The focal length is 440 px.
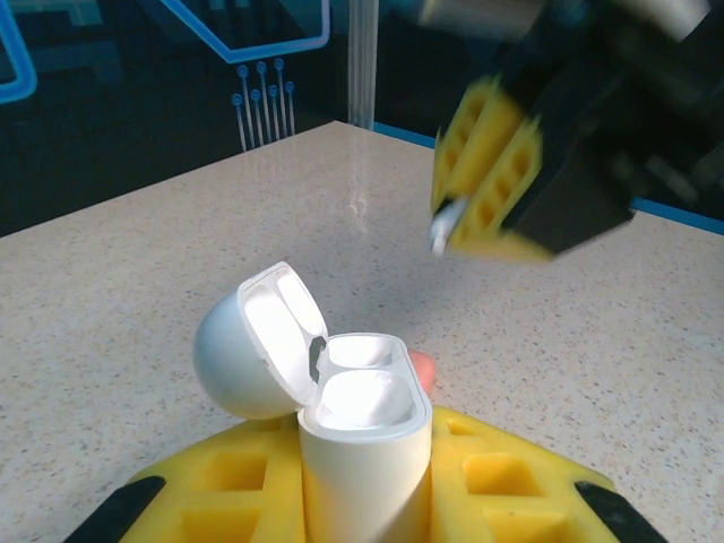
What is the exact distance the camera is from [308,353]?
0.269 feet

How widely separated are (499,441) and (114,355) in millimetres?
379

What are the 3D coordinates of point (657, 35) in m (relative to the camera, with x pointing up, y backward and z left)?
(0.066, -0.122, -0.083)

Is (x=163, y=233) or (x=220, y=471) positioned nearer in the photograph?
(x=220, y=471)

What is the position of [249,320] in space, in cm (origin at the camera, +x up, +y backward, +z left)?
(-0.7, -6.1, 1.6)

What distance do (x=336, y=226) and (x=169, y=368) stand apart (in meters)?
0.262

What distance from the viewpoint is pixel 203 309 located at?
1.372ft

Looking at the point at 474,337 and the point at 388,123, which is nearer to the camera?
the point at 474,337

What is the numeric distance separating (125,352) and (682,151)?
1.304 ft

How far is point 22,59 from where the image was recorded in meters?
0.471

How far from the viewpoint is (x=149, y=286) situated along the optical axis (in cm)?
44.3

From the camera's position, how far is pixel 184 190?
618 mm

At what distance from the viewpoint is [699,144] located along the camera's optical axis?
0.127 metres

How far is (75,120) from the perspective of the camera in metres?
0.530

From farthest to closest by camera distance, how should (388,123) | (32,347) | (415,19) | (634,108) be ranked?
1. (388,123)
2. (415,19)
3. (32,347)
4. (634,108)

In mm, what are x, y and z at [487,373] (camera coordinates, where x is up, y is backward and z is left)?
(-85, -361, -103)

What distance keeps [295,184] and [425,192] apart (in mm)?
187

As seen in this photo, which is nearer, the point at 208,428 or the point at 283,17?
the point at 208,428

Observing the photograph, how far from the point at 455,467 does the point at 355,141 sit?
0.763m

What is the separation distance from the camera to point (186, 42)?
23.46 inches

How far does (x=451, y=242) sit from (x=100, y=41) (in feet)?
1.798

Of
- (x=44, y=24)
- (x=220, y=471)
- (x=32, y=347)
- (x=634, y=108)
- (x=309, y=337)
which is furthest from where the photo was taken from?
(x=44, y=24)

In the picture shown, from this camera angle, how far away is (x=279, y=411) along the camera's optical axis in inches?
2.56
